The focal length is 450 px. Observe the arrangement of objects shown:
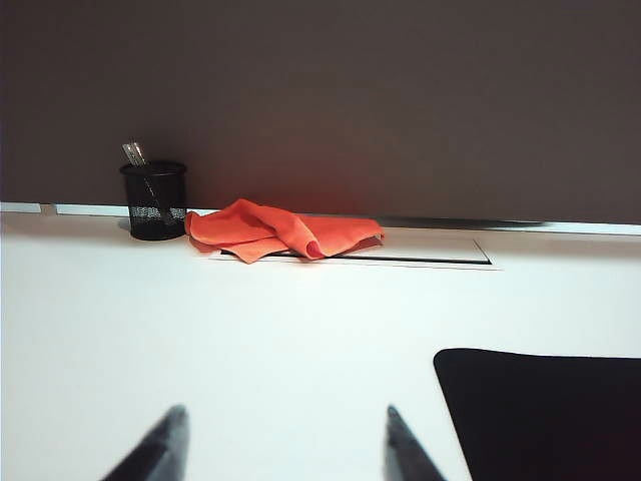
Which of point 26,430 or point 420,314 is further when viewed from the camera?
point 420,314

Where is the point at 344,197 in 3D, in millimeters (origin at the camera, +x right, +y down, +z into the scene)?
(24, -70, 719)

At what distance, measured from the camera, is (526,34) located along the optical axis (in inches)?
24.23

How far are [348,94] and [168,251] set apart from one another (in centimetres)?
33.6

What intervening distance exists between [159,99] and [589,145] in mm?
634

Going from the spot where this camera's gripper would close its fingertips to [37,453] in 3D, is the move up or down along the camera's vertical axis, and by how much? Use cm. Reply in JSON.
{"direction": "down", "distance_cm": 10.6}

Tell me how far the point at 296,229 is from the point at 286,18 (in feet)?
0.932

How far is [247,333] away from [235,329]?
0.050 ft

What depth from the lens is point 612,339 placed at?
46.1 centimetres

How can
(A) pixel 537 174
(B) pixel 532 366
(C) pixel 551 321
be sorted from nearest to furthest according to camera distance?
1. (B) pixel 532 366
2. (C) pixel 551 321
3. (A) pixel 537 174

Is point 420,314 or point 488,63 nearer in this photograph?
point 420,314

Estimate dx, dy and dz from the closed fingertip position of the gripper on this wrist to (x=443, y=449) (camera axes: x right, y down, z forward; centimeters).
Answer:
(9.0, 10.9, 22.9)

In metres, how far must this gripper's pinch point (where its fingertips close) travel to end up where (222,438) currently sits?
0.262

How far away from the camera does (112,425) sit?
1.097ft

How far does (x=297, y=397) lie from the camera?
1.207 ft

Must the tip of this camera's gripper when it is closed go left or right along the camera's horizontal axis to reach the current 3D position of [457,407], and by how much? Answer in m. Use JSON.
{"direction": "right", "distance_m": 0.110}

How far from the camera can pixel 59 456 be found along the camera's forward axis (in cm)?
30.7

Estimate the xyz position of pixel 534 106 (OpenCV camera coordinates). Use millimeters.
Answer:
(294, -193, 655)

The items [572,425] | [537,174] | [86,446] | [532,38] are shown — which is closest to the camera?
[86,446]

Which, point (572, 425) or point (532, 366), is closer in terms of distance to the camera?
point (572, 425)

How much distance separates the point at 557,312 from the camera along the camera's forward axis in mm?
508

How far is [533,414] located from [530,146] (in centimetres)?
44.7

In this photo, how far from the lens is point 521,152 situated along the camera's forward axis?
68.3cm

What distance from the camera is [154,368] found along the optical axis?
39.7cm

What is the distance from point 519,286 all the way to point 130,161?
57.2cm

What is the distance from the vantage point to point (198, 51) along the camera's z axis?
0.633 meters

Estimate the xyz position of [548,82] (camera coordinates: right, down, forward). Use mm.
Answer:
(307, -223, 640)
